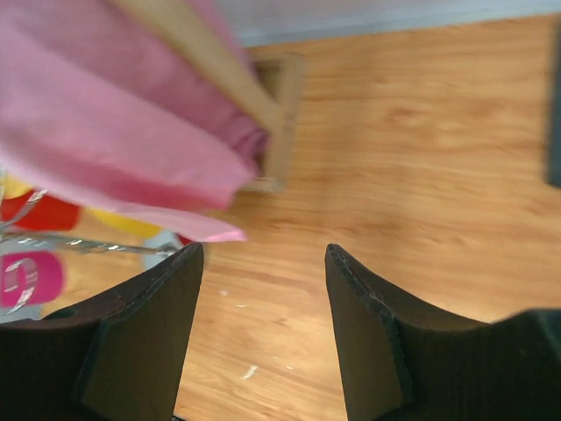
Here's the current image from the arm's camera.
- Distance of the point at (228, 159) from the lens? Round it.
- 17 in
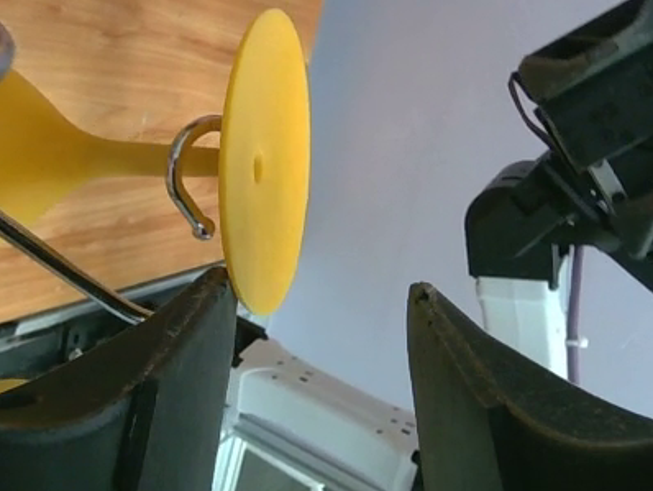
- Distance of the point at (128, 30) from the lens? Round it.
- 21 in
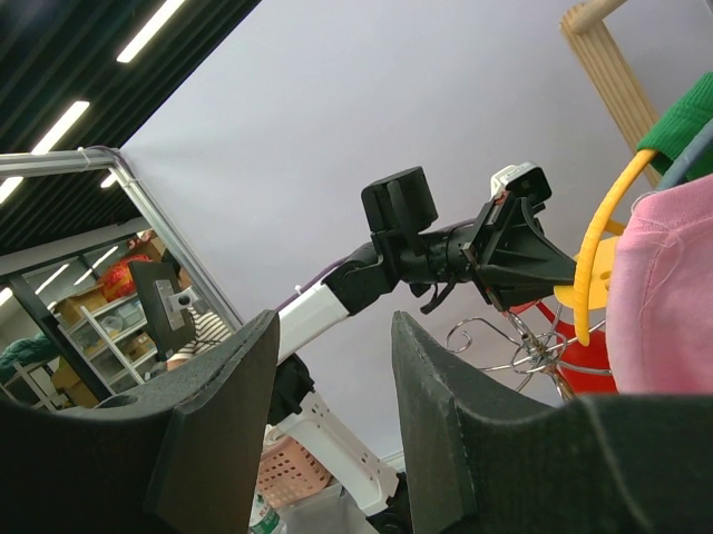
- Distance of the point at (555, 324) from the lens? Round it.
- 18 in
